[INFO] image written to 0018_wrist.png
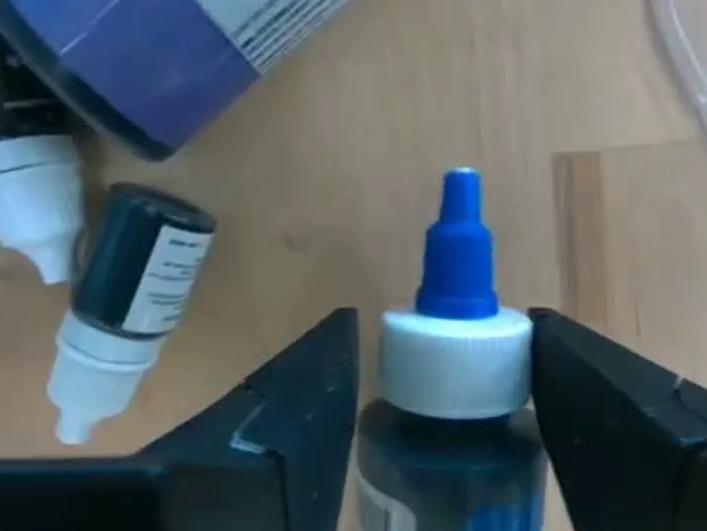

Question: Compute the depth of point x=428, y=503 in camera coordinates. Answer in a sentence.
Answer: The depth is 3.5 inches.

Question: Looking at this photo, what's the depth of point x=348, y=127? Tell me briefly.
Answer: About 4.5 inches from the camera.

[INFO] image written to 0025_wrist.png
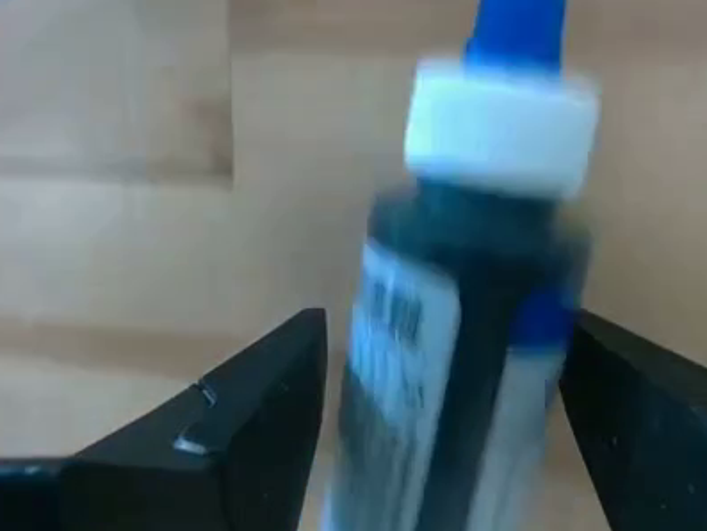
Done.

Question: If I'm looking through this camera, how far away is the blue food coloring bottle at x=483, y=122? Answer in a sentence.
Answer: It's roughly 2.9 inches from the lens.

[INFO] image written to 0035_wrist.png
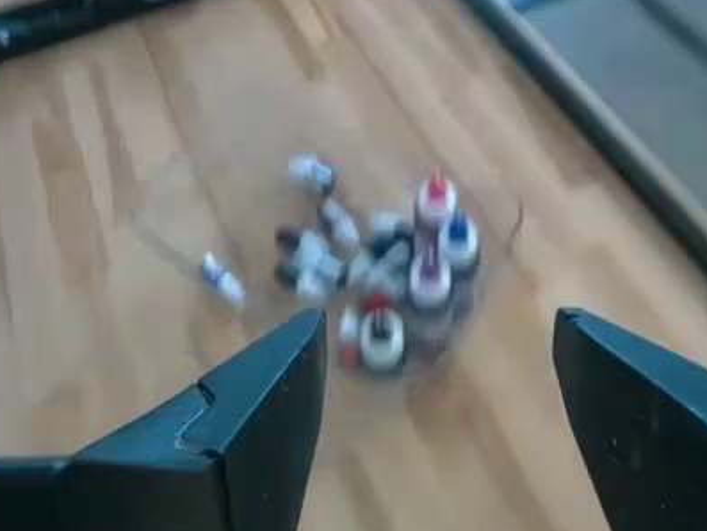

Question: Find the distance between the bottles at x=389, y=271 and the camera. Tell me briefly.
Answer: 19.1 inches, roughly.

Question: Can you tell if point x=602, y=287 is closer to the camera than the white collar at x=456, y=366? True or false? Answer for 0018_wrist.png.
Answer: False

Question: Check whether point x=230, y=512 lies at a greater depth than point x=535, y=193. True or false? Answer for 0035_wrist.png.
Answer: False

